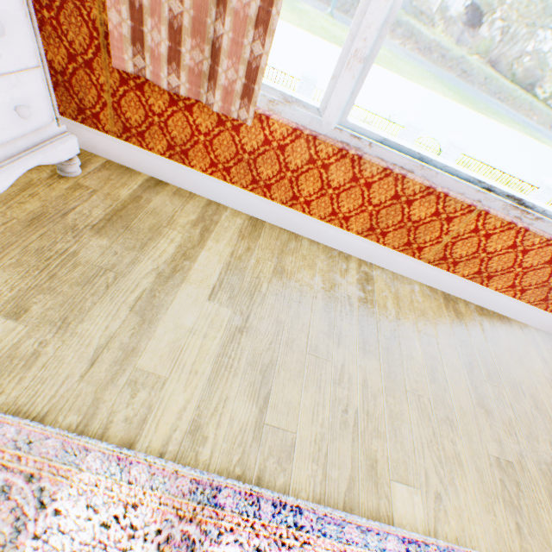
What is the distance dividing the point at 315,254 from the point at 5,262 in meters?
1.56

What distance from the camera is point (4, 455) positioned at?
0.78 metres

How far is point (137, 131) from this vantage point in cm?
164

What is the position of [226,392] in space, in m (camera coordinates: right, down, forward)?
(-0.20, 0.47, 1.12)

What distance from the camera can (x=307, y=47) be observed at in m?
31.4

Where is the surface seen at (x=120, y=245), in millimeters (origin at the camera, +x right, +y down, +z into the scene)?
(-792, -156, 1403)

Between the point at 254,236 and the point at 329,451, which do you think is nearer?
the point at 329,451

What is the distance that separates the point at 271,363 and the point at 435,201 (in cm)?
130

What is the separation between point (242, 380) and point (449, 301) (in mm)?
1640

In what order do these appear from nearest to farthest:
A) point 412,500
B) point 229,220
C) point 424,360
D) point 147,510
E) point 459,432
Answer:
point 147,510, point 412,500, point 459,432, point 424,360, point 229,220

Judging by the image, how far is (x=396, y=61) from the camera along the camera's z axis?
56.0m

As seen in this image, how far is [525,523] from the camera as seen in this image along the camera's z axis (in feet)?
3.80

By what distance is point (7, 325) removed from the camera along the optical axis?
1.02 metres

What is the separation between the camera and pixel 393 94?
2986 centimetres

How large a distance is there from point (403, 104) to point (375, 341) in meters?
34.0

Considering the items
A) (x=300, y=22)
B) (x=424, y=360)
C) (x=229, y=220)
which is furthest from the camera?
(x=300, y=22)

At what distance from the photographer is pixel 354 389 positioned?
1.30 m

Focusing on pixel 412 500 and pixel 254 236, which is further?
pixel 254 236

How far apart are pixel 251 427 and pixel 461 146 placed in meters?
17.0

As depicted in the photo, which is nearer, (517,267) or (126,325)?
(126,325)

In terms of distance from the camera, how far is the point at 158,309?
4.10 feet

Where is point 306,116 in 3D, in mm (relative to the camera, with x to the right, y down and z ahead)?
(162, -849, 1464)

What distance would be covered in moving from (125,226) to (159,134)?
0.60 m
